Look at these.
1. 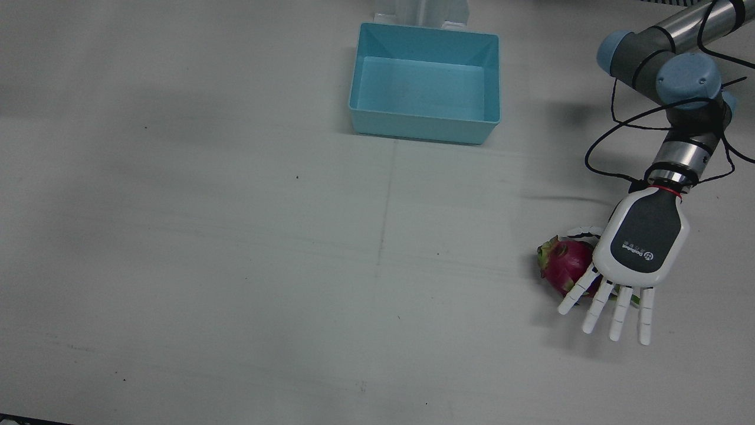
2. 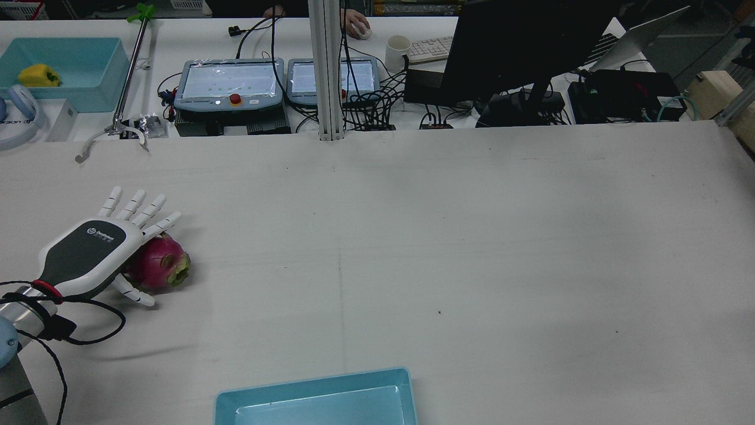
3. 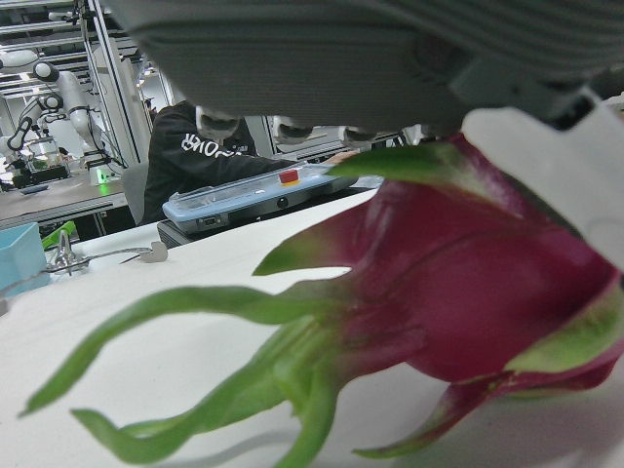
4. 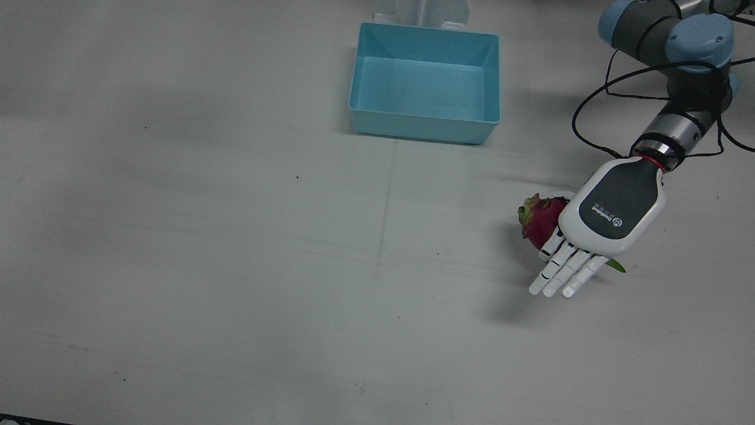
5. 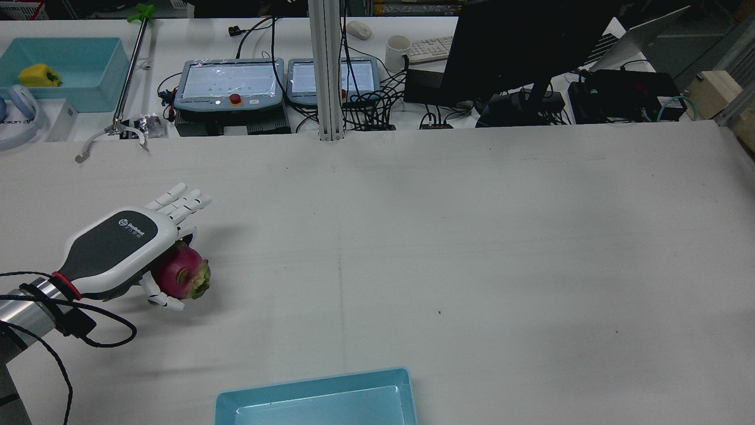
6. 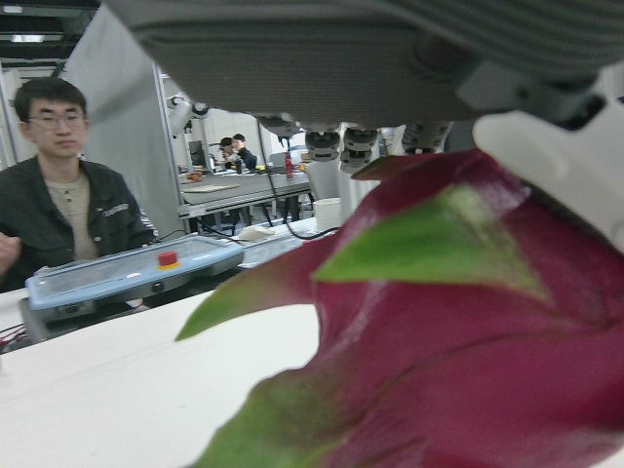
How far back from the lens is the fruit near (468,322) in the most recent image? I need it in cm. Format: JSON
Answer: {"estimate_cm": 10}
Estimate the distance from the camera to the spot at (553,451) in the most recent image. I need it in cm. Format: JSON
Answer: {"estimate_cm": 12}
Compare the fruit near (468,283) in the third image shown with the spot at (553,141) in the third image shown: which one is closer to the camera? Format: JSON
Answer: {"estimate": "spot at (553,141) in the third image shown"}
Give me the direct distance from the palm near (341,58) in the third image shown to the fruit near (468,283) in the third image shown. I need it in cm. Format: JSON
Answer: {"estimate_cm": 8}
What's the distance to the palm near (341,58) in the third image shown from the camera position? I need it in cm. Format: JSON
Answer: {"estimate_cm": 8}
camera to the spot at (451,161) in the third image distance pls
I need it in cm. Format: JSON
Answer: {"estimate_cm": 12}
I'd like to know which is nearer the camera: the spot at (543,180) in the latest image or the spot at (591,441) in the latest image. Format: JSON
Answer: {"estimate": "spot at (543,180) in the latest image"}
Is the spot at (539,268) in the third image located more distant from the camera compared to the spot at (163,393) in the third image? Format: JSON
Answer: {"estimate": false}
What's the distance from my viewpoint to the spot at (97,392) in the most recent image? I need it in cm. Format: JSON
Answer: {"estimate_cm": 37}
